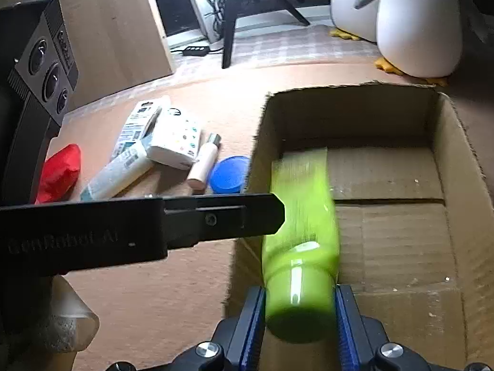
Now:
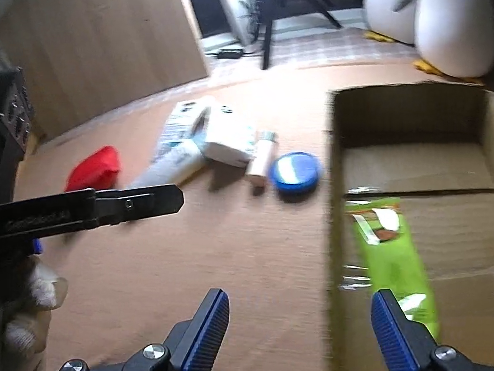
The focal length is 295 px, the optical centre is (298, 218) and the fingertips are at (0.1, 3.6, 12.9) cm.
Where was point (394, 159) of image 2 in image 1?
[335, 165]
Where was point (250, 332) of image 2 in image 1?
[178, 335]
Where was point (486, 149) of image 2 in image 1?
[437, 156]
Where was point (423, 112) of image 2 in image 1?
[369, 115]
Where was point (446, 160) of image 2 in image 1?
[393, 167]
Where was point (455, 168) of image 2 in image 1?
[402, 175]
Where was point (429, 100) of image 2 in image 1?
[375, 103]
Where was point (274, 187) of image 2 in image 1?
[211, 191]
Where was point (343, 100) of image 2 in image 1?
[279, 103]
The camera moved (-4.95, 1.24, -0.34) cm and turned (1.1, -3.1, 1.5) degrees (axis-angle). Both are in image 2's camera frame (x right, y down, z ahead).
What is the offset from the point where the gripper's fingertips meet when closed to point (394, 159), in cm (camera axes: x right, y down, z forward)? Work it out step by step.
In image 1: (335, 165)
Lens distortion: too large to triangulate
Depth by eye ≈ 29.0 cm
Right of the camera ≈ 9.9 cm
Down from the camera ≈ -6.0 cm
From the fingertips = (right, down, depth) - fingertips = (9.9, -6.0, 29.0) - (0.1, 3.6, 12.9) = (9.8, -9.6, 16.1) cm
Between the fingers? no
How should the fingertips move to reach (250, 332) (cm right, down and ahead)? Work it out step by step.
In image 1: (178, 335)
Lens distortion: too large to triangulate
Depth by eye ≈ 23.8 cm
Right of the camera ≈ -4.1 cm
Down from the camera ≈ 9.8 cm
From the fingertips = (right, down, depth) - fingertips = (-4.1, 9.8, 23.8) - (0.1, 3.6, 12.9) = (-4.2, 6.2, 10.9) cm
Between the fingers? no
